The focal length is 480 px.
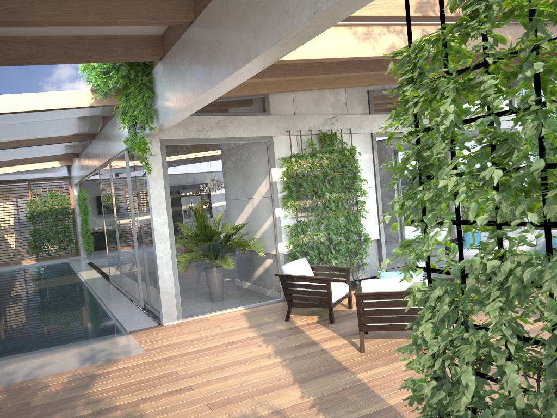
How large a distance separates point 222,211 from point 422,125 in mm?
5389

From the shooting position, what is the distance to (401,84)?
86.9 inches

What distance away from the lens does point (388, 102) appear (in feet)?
29.1

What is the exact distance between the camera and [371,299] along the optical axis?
16.3 ft

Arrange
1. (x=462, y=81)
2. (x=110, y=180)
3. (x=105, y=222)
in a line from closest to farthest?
(x=462, y=81) < (x=110, y=180) < (x=105, y=222)

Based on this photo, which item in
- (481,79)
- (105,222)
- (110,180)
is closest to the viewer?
(481,79)

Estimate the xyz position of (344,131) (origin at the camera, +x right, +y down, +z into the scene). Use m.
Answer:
(1.13, -1.33, 8.33)

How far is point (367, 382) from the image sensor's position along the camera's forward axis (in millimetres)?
4266

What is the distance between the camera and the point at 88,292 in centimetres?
1080

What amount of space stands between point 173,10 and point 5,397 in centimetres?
404

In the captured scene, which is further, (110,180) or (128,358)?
(110,180)

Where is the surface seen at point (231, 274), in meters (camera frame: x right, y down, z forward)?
(-0.71, 1.01, 7.41)

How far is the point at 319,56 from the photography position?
18.0 ft

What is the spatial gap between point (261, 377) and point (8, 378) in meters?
2.88

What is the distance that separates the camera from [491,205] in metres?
1.80

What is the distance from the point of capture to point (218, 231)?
7.32 meters

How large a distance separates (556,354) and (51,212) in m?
19.2

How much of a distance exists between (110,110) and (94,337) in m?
4.07

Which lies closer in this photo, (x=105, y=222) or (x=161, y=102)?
(x=161, y=102)

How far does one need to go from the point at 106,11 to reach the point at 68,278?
10616mm

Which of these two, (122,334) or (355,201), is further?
(355,201)

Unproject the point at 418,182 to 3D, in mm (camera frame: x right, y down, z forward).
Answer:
(642, -121, 2211)

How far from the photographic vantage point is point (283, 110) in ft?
25.7
